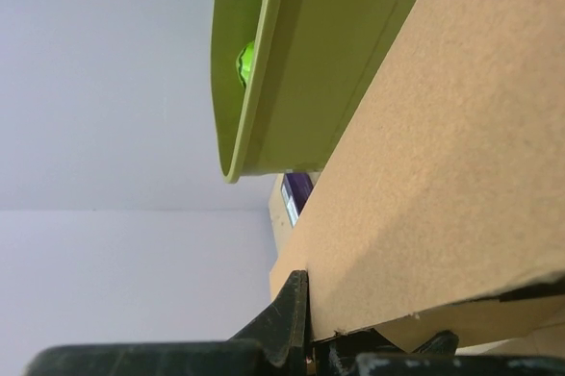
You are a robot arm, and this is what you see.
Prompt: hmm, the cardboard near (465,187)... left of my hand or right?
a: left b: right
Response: b

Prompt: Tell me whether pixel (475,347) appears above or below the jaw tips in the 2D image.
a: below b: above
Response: a

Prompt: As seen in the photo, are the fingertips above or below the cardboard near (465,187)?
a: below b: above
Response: a

